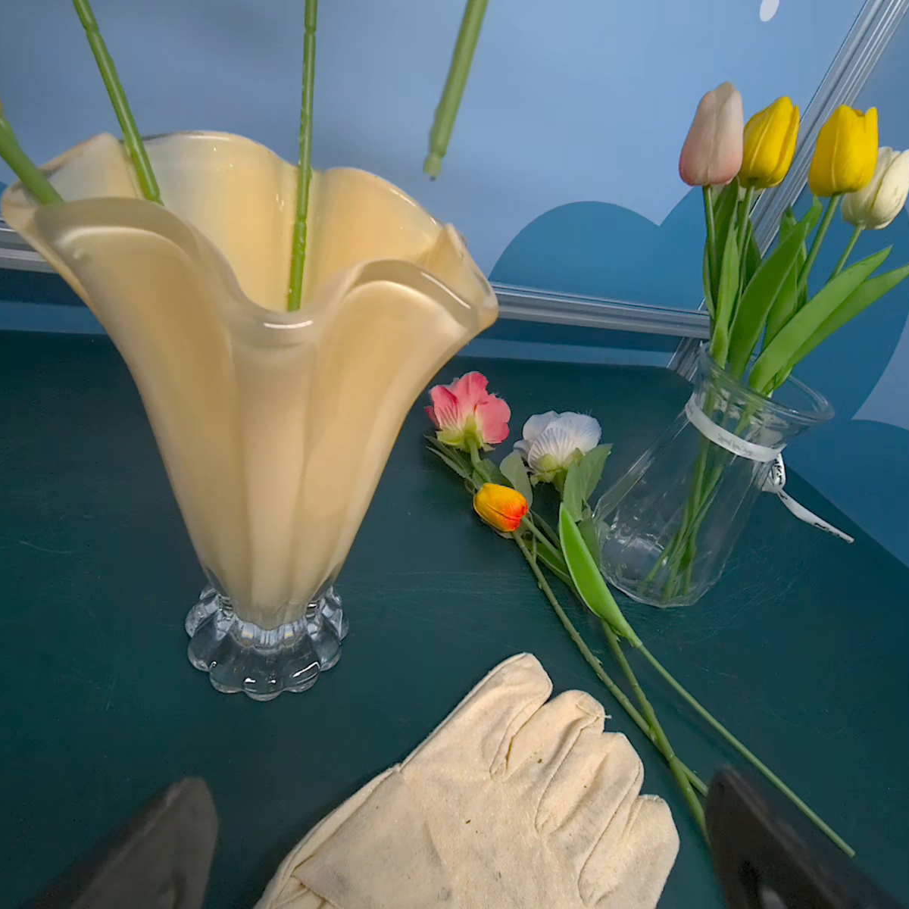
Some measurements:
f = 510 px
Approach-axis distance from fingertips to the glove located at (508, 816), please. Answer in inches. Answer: 3.9 in.
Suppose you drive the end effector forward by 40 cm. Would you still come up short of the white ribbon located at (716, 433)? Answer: No.
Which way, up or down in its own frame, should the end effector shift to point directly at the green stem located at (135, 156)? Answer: Up.
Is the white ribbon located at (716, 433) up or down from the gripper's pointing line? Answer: Down.
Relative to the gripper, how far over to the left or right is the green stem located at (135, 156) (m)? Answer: Left: 0.106 m.
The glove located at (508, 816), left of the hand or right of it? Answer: Right.
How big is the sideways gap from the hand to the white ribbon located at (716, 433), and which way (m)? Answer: Right: 0.170 m.
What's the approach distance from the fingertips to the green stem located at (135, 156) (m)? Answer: 0.130 m.
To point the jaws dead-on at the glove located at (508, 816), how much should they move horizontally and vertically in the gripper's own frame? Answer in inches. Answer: Right: 0.9 in, down: 6.7 in.
